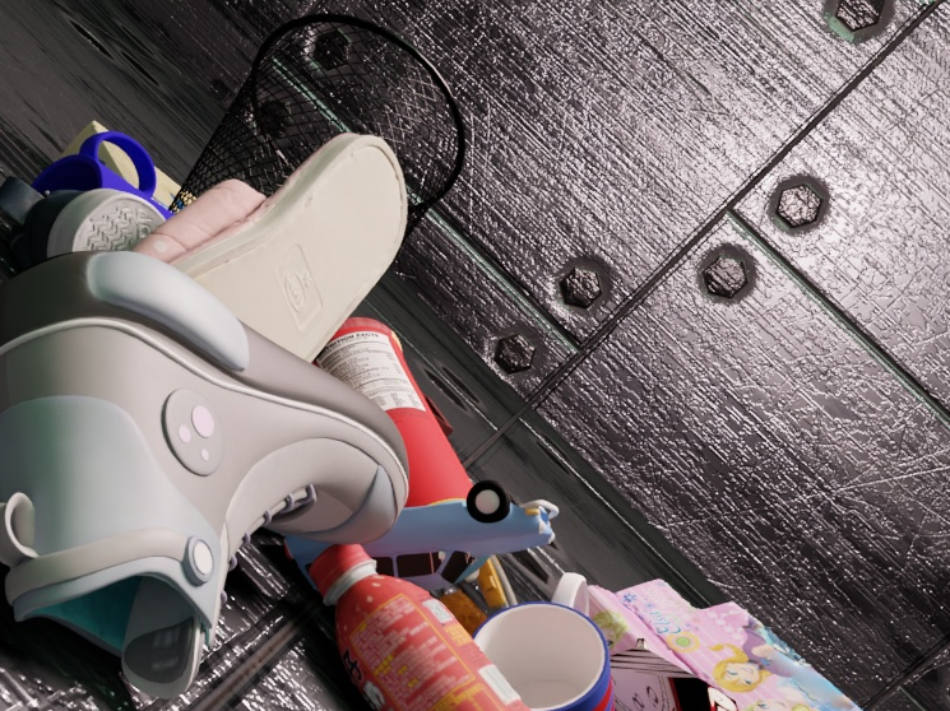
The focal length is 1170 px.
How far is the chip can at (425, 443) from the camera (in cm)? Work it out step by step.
Edge pixels: (335, 334), (446, 586)
Physical size parallel to the image plane ≈ 20.2 cm
Apparent size = √((446 − 335)² + (586 − 334)²) = 275 px
Distance from the camera = focal length × physical size / apparent size = 1170 × 20.2 / 275 = 85.9 cm
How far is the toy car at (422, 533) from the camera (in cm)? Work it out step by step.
Edge pixels: (299, 571), (549, 501)
Physical size parallel to the image plane ≈ 14.5 cm
Apparent size = √((549 − 299)² + (571 − 501)²) = 260 px
Distance from the camera = focal length × physical size / apparent size = 1170 × 14.5 / 260 = 65.2 cm
